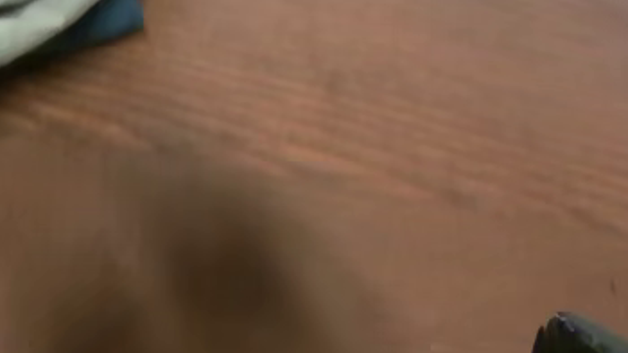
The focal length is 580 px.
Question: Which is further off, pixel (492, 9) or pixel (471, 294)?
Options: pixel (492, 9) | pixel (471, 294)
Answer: pixel (492, 9)

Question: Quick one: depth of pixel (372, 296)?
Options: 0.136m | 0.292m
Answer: 0.292m

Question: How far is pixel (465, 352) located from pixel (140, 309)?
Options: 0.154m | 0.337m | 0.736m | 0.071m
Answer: 0.154m

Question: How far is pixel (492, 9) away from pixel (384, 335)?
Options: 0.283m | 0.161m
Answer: 0.283m

